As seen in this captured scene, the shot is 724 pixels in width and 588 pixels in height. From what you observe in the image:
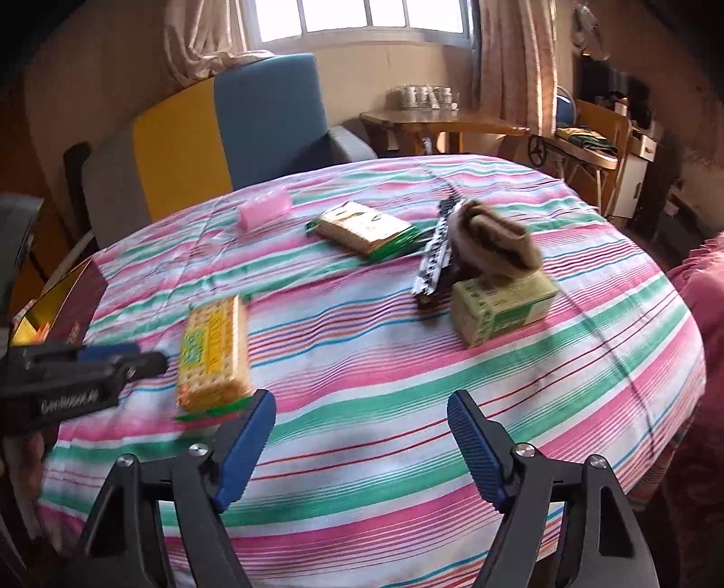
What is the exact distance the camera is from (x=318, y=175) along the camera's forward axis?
0.416m

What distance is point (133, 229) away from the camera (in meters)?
0.818

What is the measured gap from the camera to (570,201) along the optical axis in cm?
29.0

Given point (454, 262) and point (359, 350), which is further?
point (454, 262)

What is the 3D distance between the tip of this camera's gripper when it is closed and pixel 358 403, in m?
0.019

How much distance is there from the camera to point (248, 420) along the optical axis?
0.087m

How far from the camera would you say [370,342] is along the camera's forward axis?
17.4cm

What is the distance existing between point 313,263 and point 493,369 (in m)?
0.173

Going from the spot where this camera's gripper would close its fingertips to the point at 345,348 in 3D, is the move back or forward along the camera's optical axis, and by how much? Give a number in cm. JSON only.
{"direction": "forward", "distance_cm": 4.3}

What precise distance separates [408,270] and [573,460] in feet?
0.600

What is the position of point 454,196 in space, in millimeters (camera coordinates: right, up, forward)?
(119, 154, 316)

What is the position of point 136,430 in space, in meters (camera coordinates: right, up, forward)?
(-0.158, -0.079, 0.136)

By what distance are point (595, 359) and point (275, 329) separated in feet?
0.749

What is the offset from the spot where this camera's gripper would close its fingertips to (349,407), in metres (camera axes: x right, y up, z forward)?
(-0.007, -0.011, 0.014)

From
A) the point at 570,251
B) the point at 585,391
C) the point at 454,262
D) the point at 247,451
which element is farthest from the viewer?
the point at 570,251

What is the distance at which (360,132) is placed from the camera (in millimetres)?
1074

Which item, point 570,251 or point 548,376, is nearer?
point 548,376

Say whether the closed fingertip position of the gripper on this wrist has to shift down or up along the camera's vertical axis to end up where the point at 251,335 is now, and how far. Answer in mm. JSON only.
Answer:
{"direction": "up", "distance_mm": 24}

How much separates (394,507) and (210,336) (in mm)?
152

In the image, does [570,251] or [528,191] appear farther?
[528,191]

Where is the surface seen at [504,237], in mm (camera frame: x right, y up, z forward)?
(76, 42, 129)

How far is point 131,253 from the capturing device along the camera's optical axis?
34.1 centimetres

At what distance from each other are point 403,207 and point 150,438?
0.330m

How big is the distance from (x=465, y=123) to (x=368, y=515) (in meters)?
0.942

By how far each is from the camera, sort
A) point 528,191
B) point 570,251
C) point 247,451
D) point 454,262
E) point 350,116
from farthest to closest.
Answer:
1. point 350,116
2. point 528,191
3. point 570,251
4. point 454,262
5. point 247,451

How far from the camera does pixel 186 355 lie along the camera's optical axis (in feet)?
0.522

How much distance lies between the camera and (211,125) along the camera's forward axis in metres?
0.691
